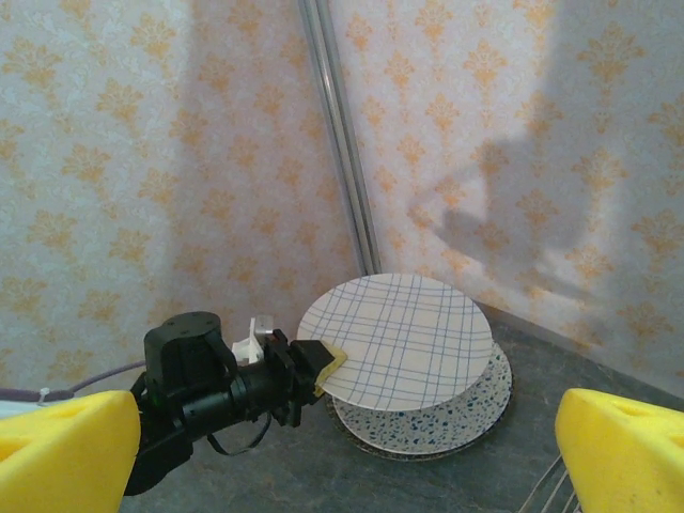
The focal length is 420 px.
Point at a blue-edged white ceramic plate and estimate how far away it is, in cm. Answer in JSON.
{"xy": [435, 432], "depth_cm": 52.2}
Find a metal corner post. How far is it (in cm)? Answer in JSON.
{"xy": [316, 18], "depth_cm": 66.0}
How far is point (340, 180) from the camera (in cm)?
80.0
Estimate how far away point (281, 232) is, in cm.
75.6
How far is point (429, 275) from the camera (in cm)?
79.2
